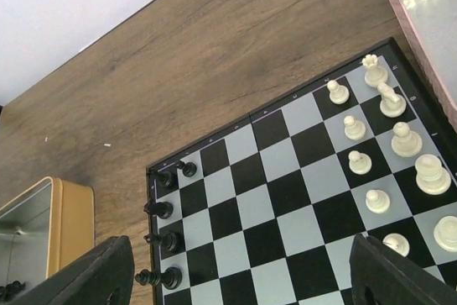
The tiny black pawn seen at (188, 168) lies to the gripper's left.
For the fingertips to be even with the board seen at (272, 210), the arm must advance 150 millimetres.
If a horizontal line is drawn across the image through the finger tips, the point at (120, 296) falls below it.
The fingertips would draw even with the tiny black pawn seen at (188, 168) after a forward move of 213 millimetres.
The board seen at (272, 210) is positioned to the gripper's right.
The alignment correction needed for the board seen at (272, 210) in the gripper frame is 27 millimetres to the right and 97 millimetres down.
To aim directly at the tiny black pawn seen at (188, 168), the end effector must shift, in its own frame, down.
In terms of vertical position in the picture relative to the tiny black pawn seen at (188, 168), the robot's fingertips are further down.
